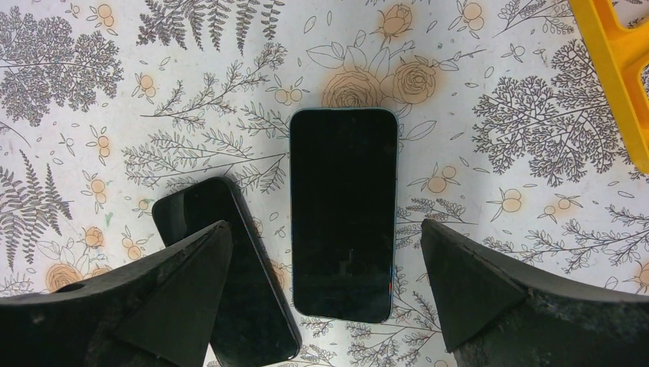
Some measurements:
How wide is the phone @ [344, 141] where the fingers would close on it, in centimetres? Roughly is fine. 7cm
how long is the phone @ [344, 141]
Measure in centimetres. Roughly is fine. 14cm
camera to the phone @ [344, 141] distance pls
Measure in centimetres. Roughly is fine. 21cm
